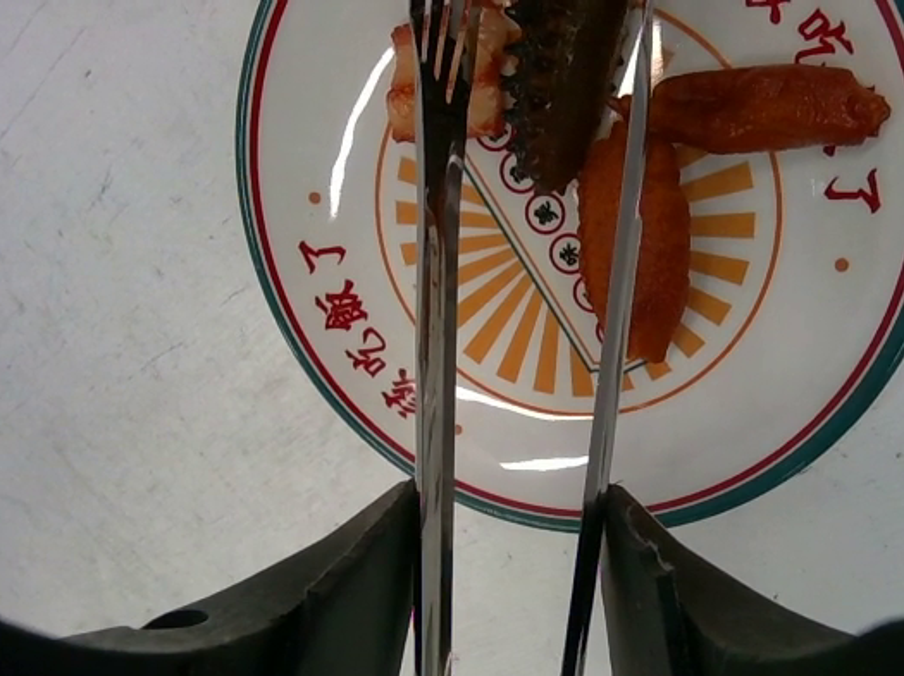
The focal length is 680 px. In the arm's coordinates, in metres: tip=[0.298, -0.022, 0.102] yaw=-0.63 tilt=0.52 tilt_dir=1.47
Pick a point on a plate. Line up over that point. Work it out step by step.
Plate: at (817, 241)
Spot straight below the gripper: (593, 368)
Error right in the picture ~ 0.061 m
Error up in the picture ~ 0.045 m
Picture right, in the arm's axes = (cos(yaw), sin(yaw)) = (cos(-0.63), sin(-0.63)) = (0.808, -0.589)
Picture up, in the arm's axes = (-sin(yaw), cos(yaw)) = (0.589, 0.808)
Move = error right * picture right + error up * picture up = 0.061 * (0.808, -0.589) + 0.045 * (0.589, 0.808) = (0.076, 0.000) m
New position = tip + move = (0.298, -0.022) + (0.076, 0.000) = (0.374, -0.022) m
Length of the move = sqrt(0.076**2 + 0.000**2) = 0.076 m
Lined up to begin with (within 0.02 m)? 0.076 >= 0.02, so no
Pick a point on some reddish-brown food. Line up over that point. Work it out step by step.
Reddish-brown food: at (792, 104)
Spot straight below the gripper: (593, 368)
Error right in the picture ~ 0.050 m
Error up in the picture ~ 0.080 m
Picture right, in the arm's axes = (cos(yaw), sin(yaw)) = (cos(-0.63), sin(-0.63)) = (0.808, -0.589)
Picture up, in the arm's axes = (-sin(yaw), cos(yaw)) = (0.589, 0.808)
Move = error right * picture right + error up * picture up = 0.050 * (0.808, -0.589) + 0.080 * (0.589, 0.808) = (0.088, 0.035) m
New position = tip + move = (0.298, -0.022) + (0.088, 0.035) = (0.386, 0.013) m
Length of the move = sqrt(0.088**2 + 0.035**2) = 0.095 m
Lined up to begin with (within 0.02 m)? 0.095 >= 0.02, so no
